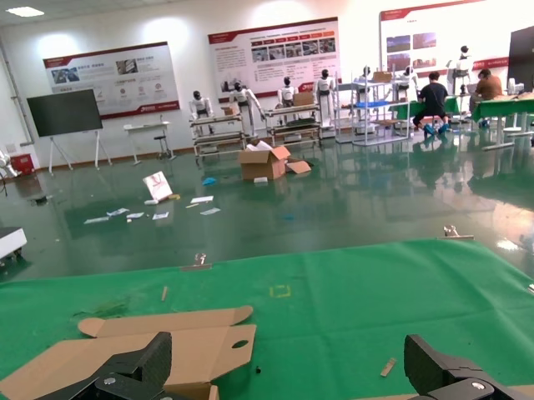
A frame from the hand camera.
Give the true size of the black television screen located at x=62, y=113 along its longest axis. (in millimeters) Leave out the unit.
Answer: 1191
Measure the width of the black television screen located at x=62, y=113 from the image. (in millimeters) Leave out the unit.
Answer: 742
